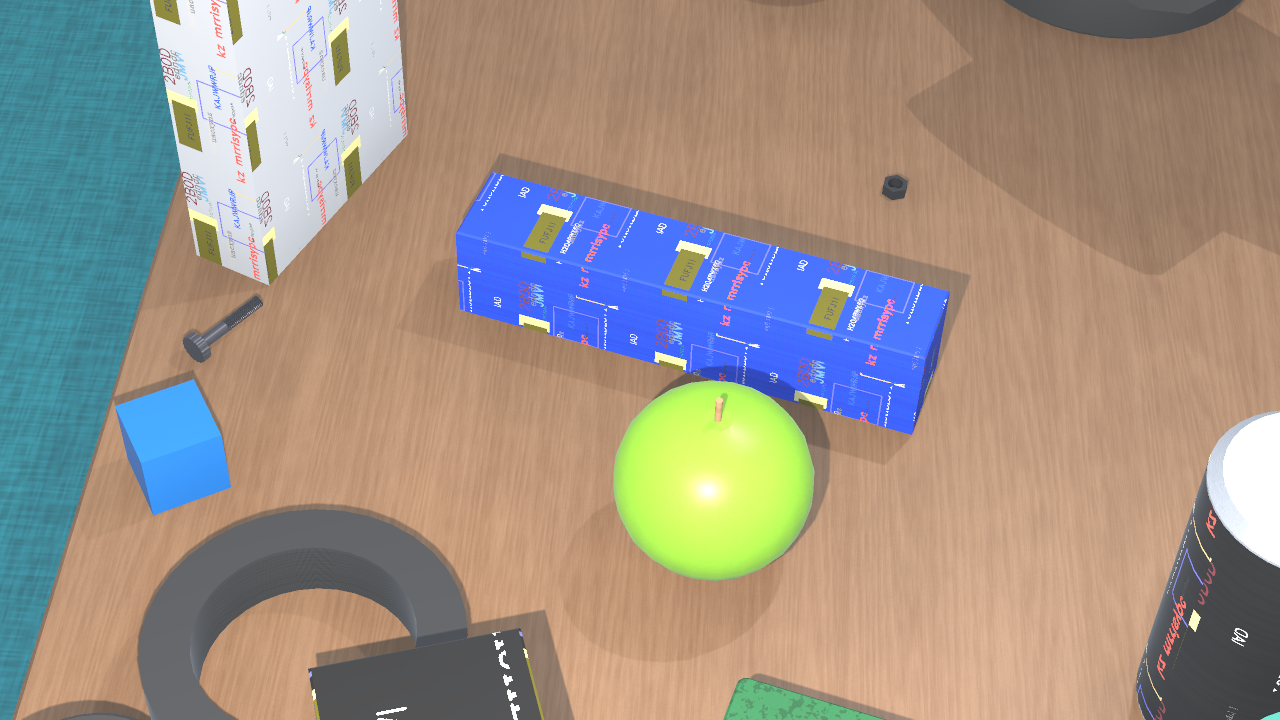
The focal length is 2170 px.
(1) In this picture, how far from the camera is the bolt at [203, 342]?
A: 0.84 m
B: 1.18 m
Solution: A
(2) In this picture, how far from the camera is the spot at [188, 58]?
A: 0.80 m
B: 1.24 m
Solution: A
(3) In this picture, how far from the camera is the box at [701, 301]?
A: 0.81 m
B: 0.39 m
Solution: A
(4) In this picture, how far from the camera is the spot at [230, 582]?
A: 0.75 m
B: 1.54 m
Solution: A
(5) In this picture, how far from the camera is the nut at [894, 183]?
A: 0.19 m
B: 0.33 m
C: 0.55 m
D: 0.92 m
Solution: D
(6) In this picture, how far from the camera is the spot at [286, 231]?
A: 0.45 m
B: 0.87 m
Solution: B
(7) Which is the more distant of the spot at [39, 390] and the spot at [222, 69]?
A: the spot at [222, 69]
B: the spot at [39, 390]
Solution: B
